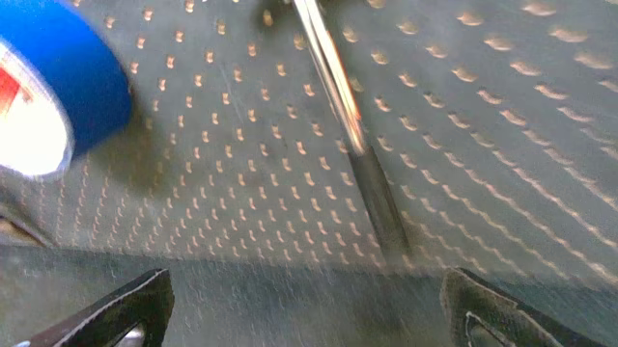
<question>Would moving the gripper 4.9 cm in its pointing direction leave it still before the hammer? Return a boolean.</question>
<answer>true</answer>
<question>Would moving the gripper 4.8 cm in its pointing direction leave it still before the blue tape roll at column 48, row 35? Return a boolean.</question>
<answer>true</answer>
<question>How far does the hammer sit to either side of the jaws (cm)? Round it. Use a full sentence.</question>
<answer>The arm's lateral step to align the jaws with the hammer is 4 cm right.</answer>
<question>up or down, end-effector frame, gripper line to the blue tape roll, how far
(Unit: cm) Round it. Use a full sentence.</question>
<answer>In the end effector frame, the vertical misalignment between the approach axis and the blue tape roll is 6 cm up.</answer>
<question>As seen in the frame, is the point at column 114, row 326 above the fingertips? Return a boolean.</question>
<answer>False.</answer>
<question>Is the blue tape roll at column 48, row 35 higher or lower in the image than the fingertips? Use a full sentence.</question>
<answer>The blue tape roll at column 48, row 35 is higher in the image.</answer>
